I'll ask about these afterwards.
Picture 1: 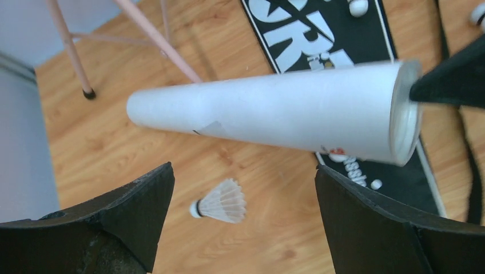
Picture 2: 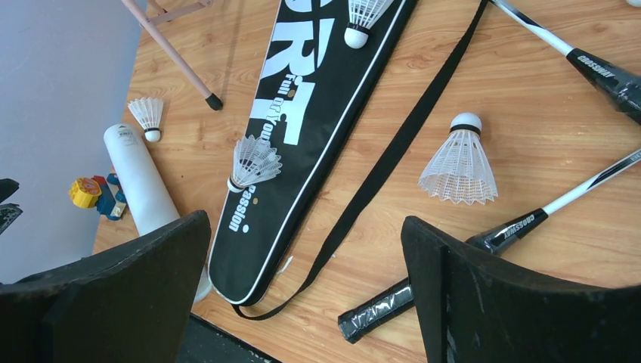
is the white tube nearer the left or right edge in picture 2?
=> left
